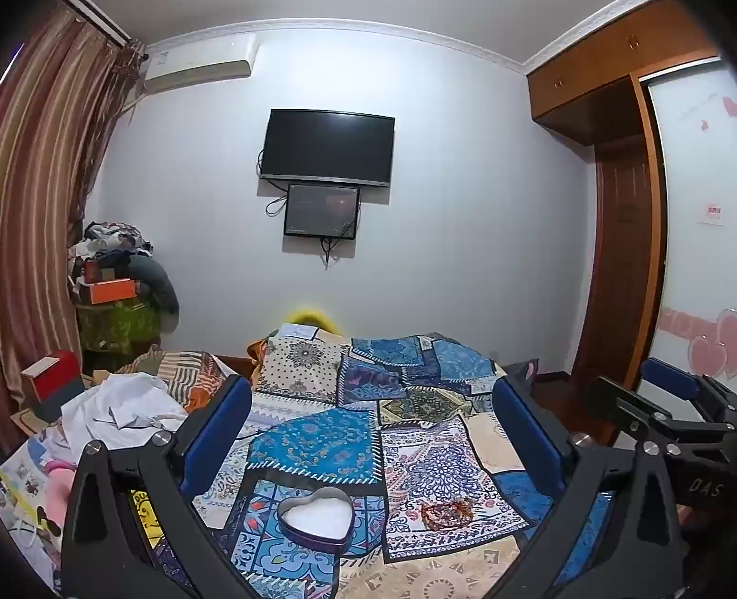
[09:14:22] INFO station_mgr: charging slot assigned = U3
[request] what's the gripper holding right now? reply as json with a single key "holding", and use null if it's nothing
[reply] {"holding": null}
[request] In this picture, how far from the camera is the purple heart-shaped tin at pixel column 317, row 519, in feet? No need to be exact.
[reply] 1
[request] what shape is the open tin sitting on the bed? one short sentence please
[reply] the tin is shaped like a heart.
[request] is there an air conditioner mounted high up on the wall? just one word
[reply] yes
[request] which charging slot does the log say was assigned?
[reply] slot U3
